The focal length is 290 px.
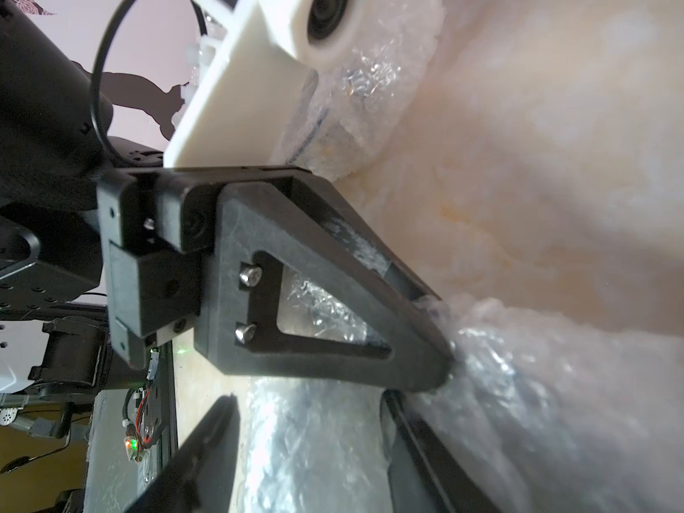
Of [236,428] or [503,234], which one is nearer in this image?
[236,428]

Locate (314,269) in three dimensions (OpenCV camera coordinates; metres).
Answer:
(-0.009, 0.003, 0.086)

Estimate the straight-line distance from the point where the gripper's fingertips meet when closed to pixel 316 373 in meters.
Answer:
0.012

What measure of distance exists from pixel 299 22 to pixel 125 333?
0.345 feet

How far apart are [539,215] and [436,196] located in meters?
0.047

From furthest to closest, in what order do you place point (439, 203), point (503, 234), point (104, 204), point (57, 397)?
point (57, 397)
point (439, 203)
point (503, 234)
point (104, 204)

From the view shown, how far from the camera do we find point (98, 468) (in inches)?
20.91

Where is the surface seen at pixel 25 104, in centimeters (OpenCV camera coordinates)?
(-11.7, -5.2, 9.2)

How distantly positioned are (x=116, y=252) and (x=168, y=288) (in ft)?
0.061

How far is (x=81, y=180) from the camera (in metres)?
0.116

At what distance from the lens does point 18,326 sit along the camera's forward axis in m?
0.270

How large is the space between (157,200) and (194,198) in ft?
0.038

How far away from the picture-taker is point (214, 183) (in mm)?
84

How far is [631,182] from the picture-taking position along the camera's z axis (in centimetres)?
11.0

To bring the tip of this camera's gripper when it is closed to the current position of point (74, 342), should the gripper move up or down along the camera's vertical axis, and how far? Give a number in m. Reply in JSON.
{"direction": "down", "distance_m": 0.047}

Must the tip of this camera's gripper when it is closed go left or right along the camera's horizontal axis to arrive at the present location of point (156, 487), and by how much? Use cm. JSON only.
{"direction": "left", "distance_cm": 2.9}

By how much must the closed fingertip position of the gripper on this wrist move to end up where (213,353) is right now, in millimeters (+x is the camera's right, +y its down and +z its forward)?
(-40, -14, 11)

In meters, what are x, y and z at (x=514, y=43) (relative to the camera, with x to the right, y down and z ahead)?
(0.082, -0.096, 0.147)

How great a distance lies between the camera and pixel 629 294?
105mm

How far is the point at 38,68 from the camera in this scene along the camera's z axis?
0.306ft

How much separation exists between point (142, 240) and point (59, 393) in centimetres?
36.4

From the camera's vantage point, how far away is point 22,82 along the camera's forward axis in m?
0.090

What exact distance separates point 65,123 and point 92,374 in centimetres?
34.6

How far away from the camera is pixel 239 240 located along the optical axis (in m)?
0.089

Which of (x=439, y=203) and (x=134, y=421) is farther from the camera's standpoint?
(x=134, y=421)

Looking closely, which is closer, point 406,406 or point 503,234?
point 406,406

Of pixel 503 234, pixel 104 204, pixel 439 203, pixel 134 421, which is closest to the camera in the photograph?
pixel 104 204
